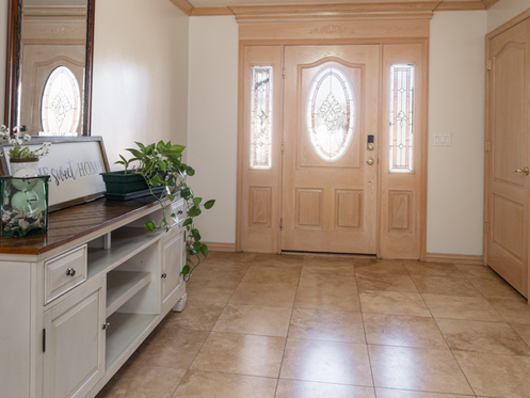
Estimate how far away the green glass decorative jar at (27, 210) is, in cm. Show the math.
Endpoints: (24, 177), (24, 236)
Actual size ≈ 22.5 cm
Size in the image = 236 − 177 = 59 px
Focal length ≈ 460 px
Distance from the camera = focal length × actual size / size in the image = 460 × 22.5 / 59 = 175.4 cm
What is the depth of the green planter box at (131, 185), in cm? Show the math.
Endpoints: (104, 194), (161, 187)
Actual size ≈ 35.1 cm
Size in the image = √((161 − 104)² + (194 − 187)²) = 57 px
Distance from the camera = focal length × actual size / size in the image = 460 × 35.1 / 57 = 283.3 cm
